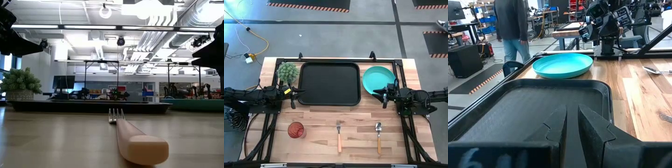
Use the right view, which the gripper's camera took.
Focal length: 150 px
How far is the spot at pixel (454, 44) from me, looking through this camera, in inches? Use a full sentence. Looking through the camera, the spot at pixel (454, 44) is about 141.8 inches away.
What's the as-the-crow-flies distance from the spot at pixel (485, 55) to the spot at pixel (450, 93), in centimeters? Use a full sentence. The spot at pixel (485, 55) and the spot at pixel (450, 93) sit about 190.2 centimeters from each other.
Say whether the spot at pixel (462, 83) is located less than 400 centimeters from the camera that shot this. yep
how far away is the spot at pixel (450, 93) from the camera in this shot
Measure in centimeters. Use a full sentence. From the lens, the spot at pixel (450, 93) is about 249.4 centimeters away.
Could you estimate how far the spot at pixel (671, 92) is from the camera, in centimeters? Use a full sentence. The camera sees the spot at pixel (671, 92) at a depth of 40.9 centimeters.
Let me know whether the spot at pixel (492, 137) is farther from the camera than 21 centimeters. yep
